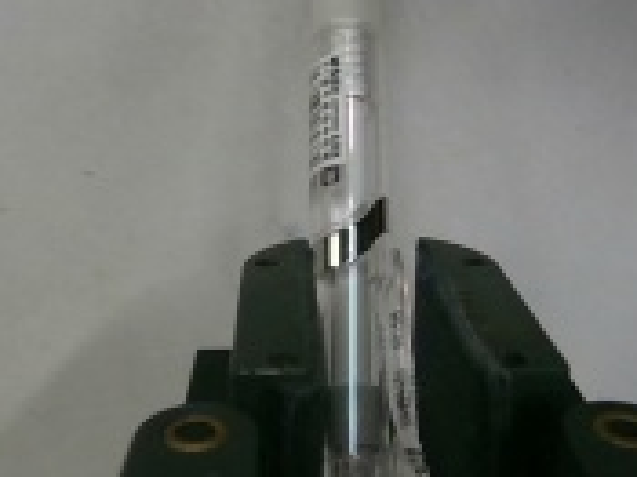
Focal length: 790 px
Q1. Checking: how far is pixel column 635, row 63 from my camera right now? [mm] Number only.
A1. 171

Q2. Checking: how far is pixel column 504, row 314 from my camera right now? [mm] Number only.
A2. 84

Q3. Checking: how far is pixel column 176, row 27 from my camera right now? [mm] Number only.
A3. 156

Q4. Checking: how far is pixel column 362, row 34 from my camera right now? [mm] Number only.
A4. 106

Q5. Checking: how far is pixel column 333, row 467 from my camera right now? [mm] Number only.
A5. 82

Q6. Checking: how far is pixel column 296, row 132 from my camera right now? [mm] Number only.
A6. 149

